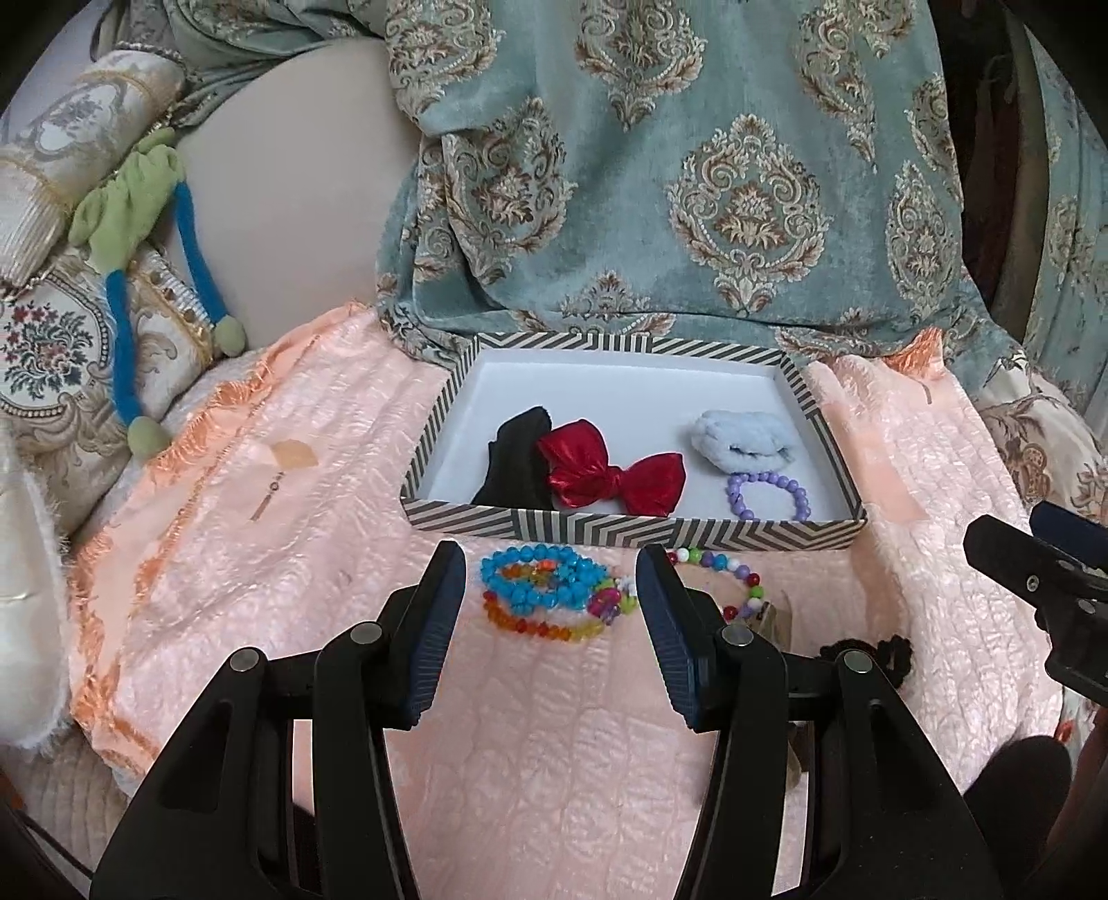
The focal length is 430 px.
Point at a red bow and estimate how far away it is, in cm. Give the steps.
Pixel: (575, 451)
Endpoints: (541, 451), (678, 499)
Size in the image = √((678 − 541)² + (499 − 451)²) = 145 px
Real size ≈ 10.3 cm
Depth = focal length × real size / size in the image = 430 × 10.3 / 145 = 30.5 cm
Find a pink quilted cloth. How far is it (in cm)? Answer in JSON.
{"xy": [552, 773], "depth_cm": 17.1}
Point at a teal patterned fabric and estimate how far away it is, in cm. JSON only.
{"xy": [748, 173], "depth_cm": 39.8}
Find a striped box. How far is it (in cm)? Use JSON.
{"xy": [597, 529], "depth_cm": 26.5}
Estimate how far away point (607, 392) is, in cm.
40.3
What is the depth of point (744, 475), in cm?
31.0
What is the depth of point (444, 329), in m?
0.483
